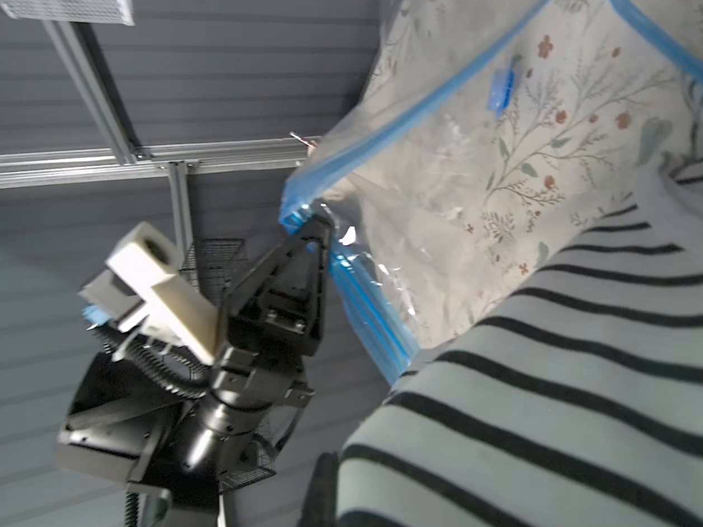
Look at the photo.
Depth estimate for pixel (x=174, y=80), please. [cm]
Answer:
Pixel (x=174, y=80) sits about 62.9 centimetres away.
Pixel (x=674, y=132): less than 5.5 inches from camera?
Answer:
No.
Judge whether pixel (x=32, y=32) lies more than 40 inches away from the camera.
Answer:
No.
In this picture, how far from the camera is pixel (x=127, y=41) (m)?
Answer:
About 0.545 metres from the camera.
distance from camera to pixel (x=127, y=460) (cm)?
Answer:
Looks like 25.5 centimetres.
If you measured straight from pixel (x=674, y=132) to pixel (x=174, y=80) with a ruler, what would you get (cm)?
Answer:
Roughly 66.8 centimetres.
